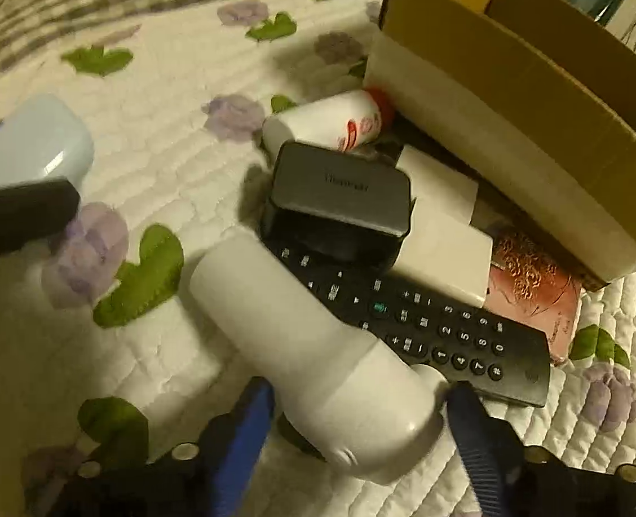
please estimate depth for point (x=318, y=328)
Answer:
~0.112 metres
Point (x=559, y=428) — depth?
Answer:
~0.126 metres
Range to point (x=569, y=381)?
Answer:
~0.140 metres
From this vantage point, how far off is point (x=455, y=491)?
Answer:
~0.117 metres
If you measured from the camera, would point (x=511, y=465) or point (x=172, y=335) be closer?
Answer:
point (x=511, y=465)
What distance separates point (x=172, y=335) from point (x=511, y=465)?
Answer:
~0.126 metres
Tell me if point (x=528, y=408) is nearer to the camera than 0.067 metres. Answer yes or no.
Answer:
no
